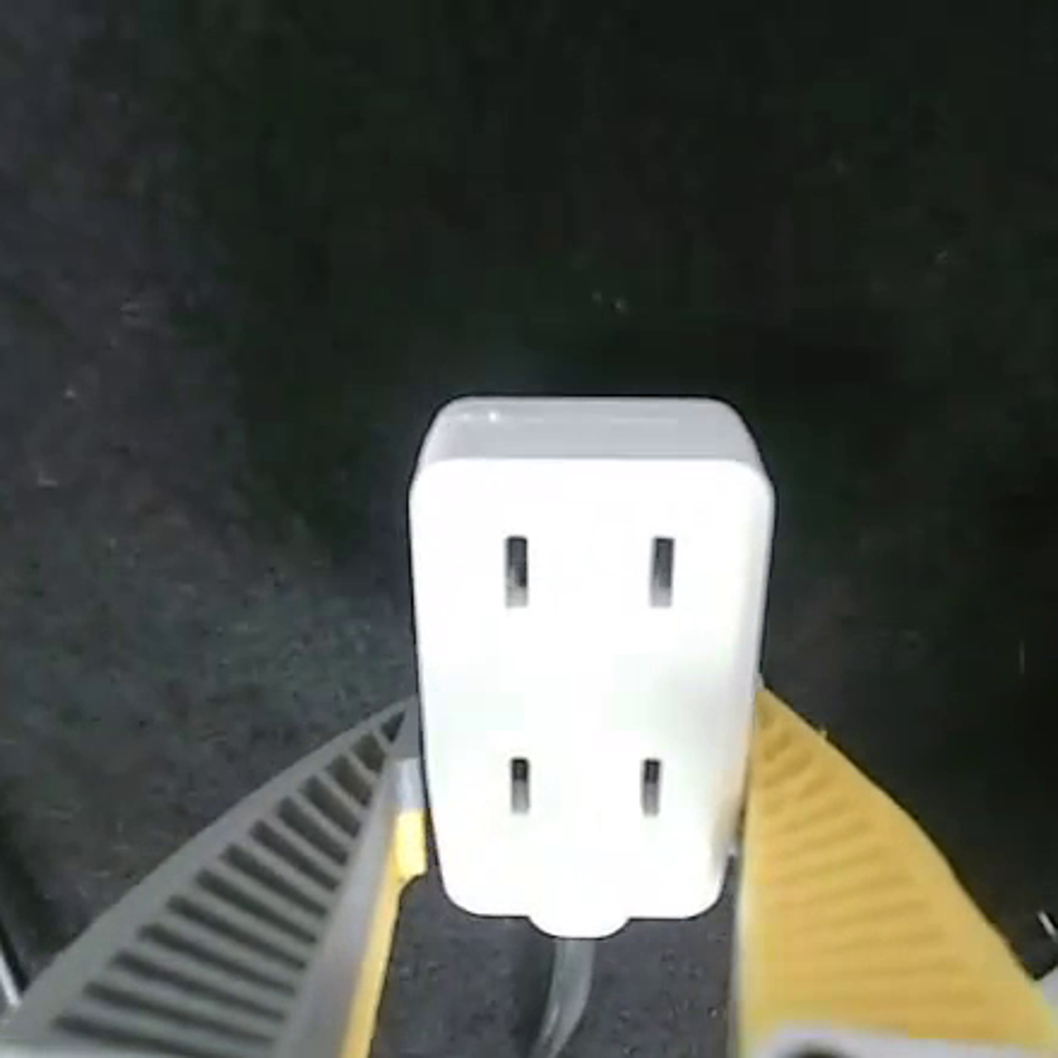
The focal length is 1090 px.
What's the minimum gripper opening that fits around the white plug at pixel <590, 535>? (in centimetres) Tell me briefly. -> Probably around 3.2 cm.
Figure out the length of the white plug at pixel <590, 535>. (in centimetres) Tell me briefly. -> Roughly 5.8 cm at its longest.
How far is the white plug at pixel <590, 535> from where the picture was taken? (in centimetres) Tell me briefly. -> Roughly 9.8 cm.
